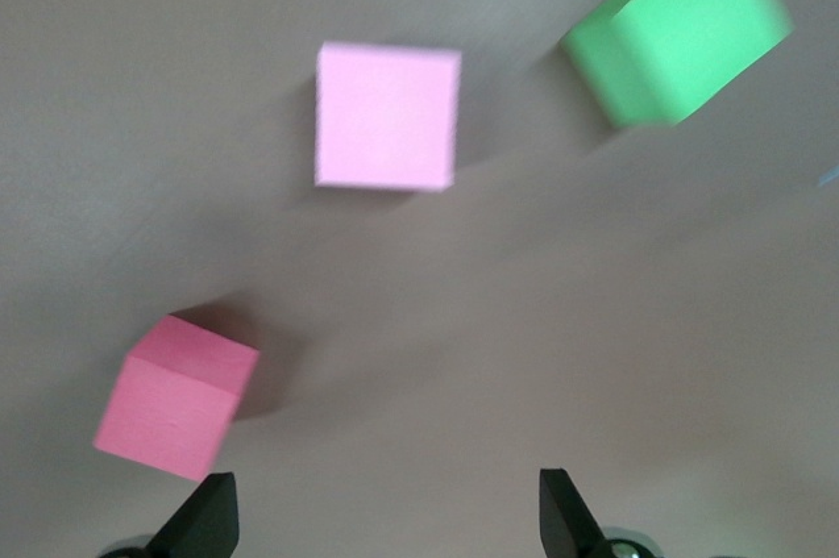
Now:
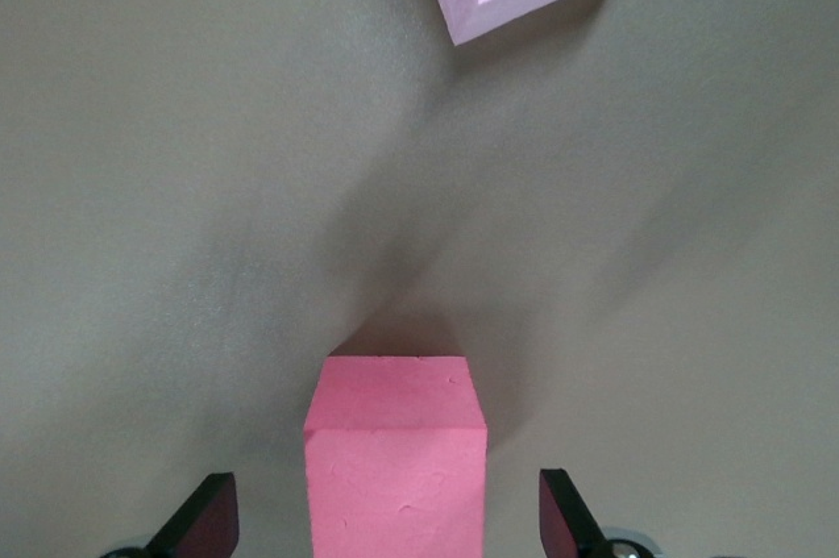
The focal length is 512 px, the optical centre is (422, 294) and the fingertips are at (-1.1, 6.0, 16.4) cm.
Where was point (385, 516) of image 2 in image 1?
[156, 425]
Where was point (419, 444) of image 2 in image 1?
[197, 390]
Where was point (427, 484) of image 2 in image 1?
[190, 415]
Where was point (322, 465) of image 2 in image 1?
[130, 379]
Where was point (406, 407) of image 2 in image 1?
[200, 366]
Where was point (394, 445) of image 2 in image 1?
[182, 385]
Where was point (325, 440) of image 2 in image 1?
[140, 365]
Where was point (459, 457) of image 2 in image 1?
[216, 406]
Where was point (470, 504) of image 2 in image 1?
[210, 436]
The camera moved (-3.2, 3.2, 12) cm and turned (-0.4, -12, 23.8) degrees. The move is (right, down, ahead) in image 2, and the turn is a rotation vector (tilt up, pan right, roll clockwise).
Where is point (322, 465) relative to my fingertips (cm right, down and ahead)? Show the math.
Match in image 1: (130, 379)
Lens distortion: small, but the shift is too small to rely on once the turn is undone
Estimated depth ~ 15.4 cm
Right of the camera = (x - centre x) * depth / focal length = (322 - 422) * 15.4 / 512 = -3.0 cm
Down from the camera = (y - centre y) * depth / focal length = (465 - 294) * 15.4 / 512 = 5.1 cm
From the fingertips = (right, down, depth) - fingertips = (-3.0, 5.1, 15.4) - (-1.1, 6.0, 16.4) = (-1.9, -0.9, -1.0) cm
Between the fingers? yes
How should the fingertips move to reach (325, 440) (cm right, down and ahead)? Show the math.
Match in image 1: (140, 365)
Lens distortion: small, but the shift is too small to rely on once the turn is undone
Estimated depth ~ 15.2 cm
Right of the camera = (x - centre x) * depth / focal length = (325 - 422) * 15.2 / 512 = -2.9 cm
Down from the camera = (y - centre y) * depth / focal length = (440 - 294) * 15.2 / 512 = 4.3 cm
From the fingertips = (right, down, depth) - fingertips = (-2.9, 4.3, 15.2) - (-1.1, 6.0, 16.4) = (-1.8, -1.7, -1.2) cm
Between the fingers? maybe
